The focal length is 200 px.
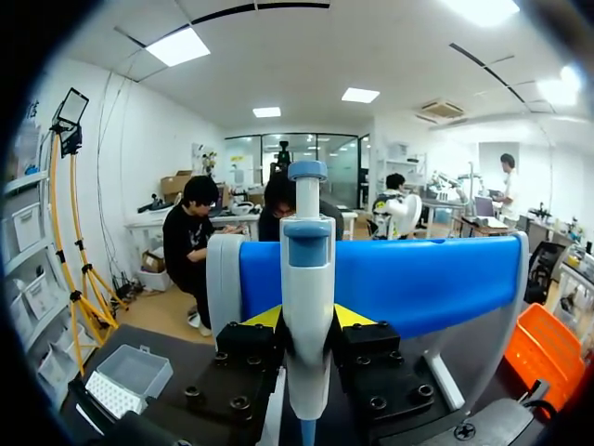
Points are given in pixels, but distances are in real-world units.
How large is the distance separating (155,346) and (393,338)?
456 mm

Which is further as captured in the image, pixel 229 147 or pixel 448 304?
pixel 229 147

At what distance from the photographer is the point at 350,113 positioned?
4.059 metres

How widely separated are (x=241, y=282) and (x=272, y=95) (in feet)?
12.941

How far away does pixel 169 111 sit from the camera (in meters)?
2.261

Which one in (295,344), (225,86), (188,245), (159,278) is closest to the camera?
(295,344)

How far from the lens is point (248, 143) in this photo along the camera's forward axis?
5161 millimetres

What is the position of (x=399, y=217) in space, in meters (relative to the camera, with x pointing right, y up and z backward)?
(0.719, 0.114, -1.407)

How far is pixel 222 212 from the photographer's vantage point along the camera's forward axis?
5.457 ft

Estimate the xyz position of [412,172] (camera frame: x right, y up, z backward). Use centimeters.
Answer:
(256.0, 145.6, -412.6)

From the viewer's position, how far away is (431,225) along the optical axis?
2.593 meters

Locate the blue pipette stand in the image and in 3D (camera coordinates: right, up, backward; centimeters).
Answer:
(418,283), at (7.2, -3.3, -11.0)

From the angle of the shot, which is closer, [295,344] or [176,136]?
[295,344]

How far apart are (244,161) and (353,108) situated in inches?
130.84

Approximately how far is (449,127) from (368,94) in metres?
2.330

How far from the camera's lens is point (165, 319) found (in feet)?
4.221

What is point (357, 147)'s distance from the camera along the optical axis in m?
5.343

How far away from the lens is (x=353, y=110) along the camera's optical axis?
376.4 centimetres
